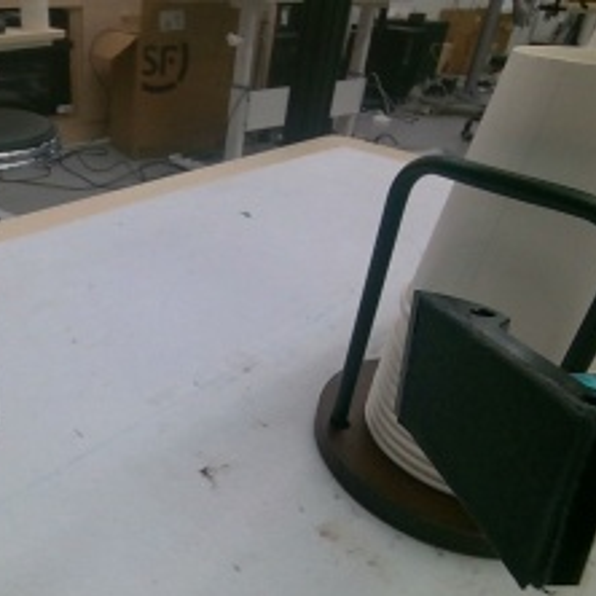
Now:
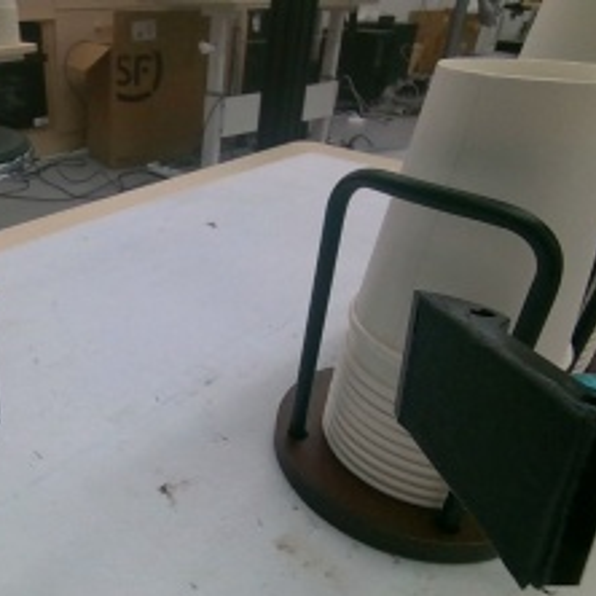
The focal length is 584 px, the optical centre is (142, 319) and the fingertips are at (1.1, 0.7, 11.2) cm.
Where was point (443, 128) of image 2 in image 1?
[517, 114]
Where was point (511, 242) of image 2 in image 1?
[584, 234]
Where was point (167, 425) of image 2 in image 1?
[207, 409]
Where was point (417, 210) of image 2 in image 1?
[484, 198]
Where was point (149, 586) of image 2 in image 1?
[192, 566]
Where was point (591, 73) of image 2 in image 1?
out of view
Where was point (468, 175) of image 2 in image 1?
[540, 164]
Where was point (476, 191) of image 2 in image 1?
[551, 179]
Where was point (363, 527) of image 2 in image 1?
[406, 518]
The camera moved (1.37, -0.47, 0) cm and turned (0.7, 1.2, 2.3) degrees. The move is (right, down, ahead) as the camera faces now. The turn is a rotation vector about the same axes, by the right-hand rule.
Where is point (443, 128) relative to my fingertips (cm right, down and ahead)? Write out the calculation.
Match in image 1: (517, 114)
Lens distortion: small
Corrected for the turn = (517, 114) rotated by (-0.7, -1.2, -2.3) degrees = (490, 110)
Shift in x = 490 - 443 = 47 px
Pixels from centre = 490 - 142 = 348 px
Depth = (focal length * move right - pixels from centre * move ahead) / shift = (584 * 1.37 - 348 * 0) / 47 = (800.08 - 0) / 47 = 800.08 / 47 = 17.0 cm
Right of the camera = (x - centre x) * depth / focal length = (443 - 142) * 17.0 / 584 = 8.8 cm
Down from the camera = (y - centre y) * depth / focal length = (128 - 319) * 17.0 / 584 = -5.6 cm
Offset = (right, down, depth) - fingertips = (8.8, -5.6, 17.0) - (1.1, 0.7, 11.2) = (7.7, -6.3, 5.8) cm
Is that point where the fingertips would close? no
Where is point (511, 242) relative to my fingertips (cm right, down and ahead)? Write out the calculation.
Match in image 1: (584, 234)
Lens distortion: small
Corrected for the turn = (584, 234) rotated by (-0.7, -1.2, -2.3) degrees = (561, 225)
Shift in x = 561 - 511 = 50 px
Pixels from centre = 561 - 142 = 419 px
Depth = (focal length * move right - pixels from centre * move ahead) / shift = (584 * 1.37 - 419 * 0) / 50 = (800.08 - 0) / 50 = 800.08 / 50 = 16.0 cm
Right of the camera = (x - centre x) * depth / focal length = (511 - 142) * 16.0 / 584 = 10.1 cm
Down from the camera = (y - centre y) * depth / focal length = (242 - 319) * 16.0 / 584 = -2.1 cm
Offset = (right, down, depth) - fingertips = (10.1, -2.1, 16.0) - (1.1, 0.7, 11.2) = (9.0, -2.8, 4.8) cm
Is that point where the fingertips would close? no
